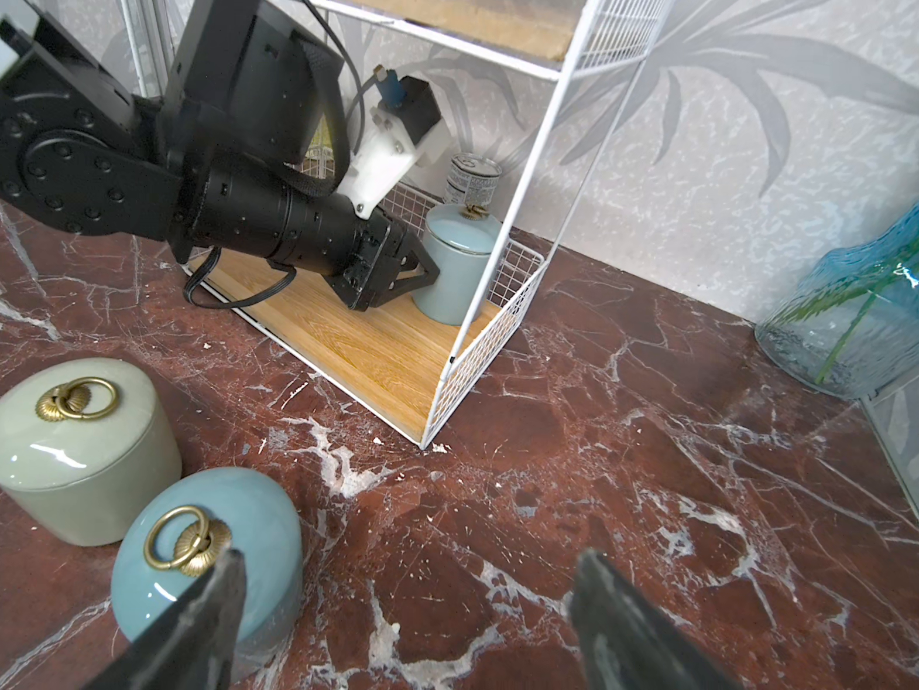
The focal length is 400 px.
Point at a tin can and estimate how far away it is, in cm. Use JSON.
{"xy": [473, 171], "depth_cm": 55.4}
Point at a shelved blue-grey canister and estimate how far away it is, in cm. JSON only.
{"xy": [462, 229], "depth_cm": 35.3}
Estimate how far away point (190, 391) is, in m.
0.32
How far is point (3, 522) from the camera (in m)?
0.24
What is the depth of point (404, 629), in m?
0.23
